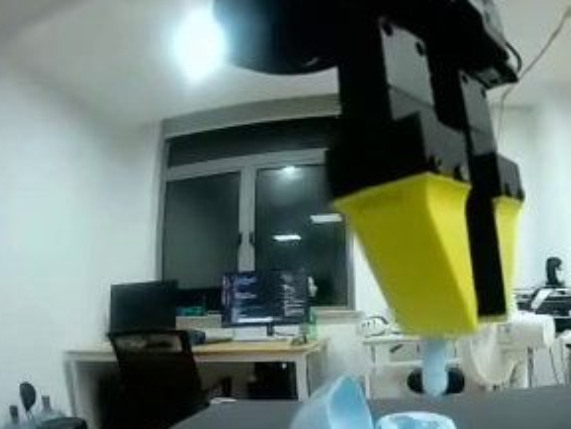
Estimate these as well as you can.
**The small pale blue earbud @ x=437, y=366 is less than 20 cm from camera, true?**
yes

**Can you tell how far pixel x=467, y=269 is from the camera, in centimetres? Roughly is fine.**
approx. 8 cm

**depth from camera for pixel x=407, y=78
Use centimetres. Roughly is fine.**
approx. 9 cm

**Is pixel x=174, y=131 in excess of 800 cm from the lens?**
no

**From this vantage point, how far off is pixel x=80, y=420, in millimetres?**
approx. 1775 mm

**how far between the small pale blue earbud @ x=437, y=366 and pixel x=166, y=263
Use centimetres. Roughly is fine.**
approx. 321 cm

